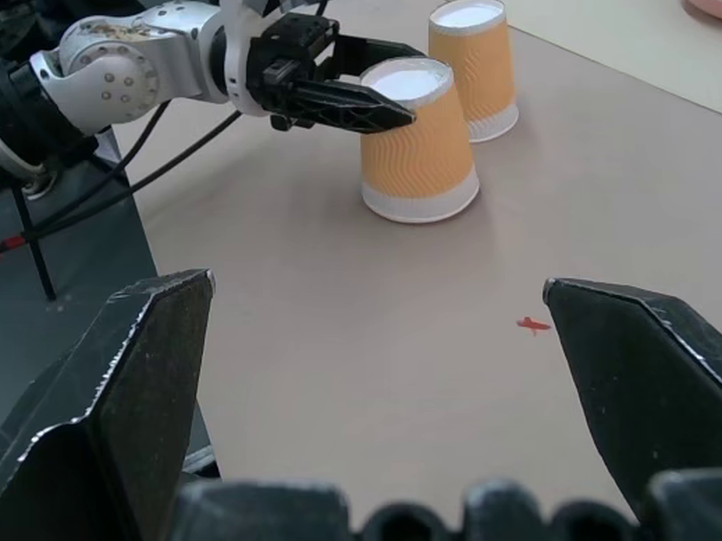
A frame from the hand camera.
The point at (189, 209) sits forty-three centimetres from the camera.
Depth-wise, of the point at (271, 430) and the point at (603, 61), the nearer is the point at (271, 430).
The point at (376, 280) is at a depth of thirty-five centimetres.
